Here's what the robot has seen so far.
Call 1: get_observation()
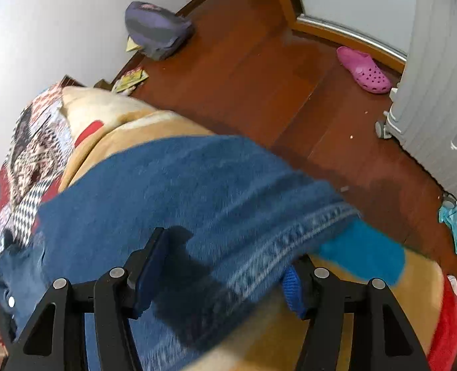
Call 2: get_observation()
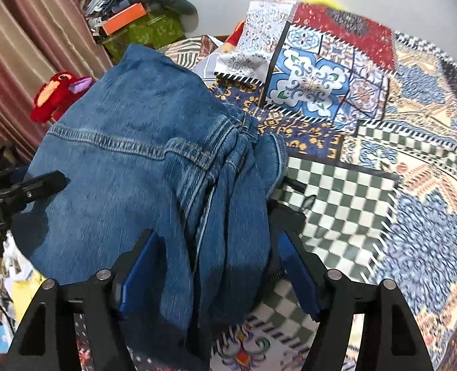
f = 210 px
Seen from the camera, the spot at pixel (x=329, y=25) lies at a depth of 260 mm.
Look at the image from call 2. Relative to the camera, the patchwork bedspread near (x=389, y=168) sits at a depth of 157 mm.
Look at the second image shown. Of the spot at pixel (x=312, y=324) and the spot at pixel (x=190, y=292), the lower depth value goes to the spot at pixel (x=190, y=292).
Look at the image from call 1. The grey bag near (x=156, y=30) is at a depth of 893 mm.
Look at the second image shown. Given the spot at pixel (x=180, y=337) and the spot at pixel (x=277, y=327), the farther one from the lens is the spot at pixel (x=277, y=327).
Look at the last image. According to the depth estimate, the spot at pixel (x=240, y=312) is 112 mm from the camera.
